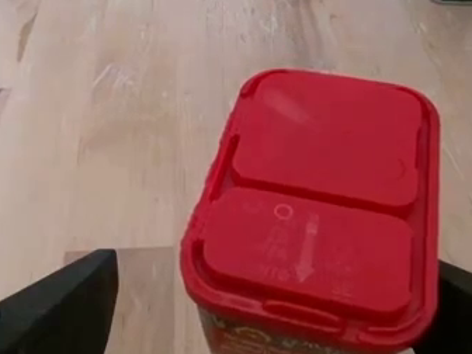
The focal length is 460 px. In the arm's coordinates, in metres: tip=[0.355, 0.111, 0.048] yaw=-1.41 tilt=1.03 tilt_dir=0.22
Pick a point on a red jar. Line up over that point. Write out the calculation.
Red jar: at (313, 247)
Going straight down, the gripper lands at: (262, 276)
Error right in the picture ≈ 0.009 m
Error up in the picture ≈ -0.009 m, after correcting for the viewing angle (in raw pixels, the point is above the landing spot)
Picture right, in the arm's axes = (cos(yaw), sin(yaw)) = (cos(-1.41), sin(-1.41)) = (0.160, -0.987)
Picture up, in the arm's axes = (-sin(yaw), cos(yaw)) = (0.987, 0.160)
Move = error right · picture right + error up · picture up = 0.009 · (0.160, -0.987) + (-0.009) · (0.987, 0.160) = (-0.007, -0.010) m
Target = tip + move = (0.355, 0.111) + (-0.007, -0.010) = (0.348, 0.101) m
Length of the move = √((-0.007)² + (-0.010)²) = 0.012 m
Already lined up (within 0.02 m)? 0.012 < 0.02, so yes
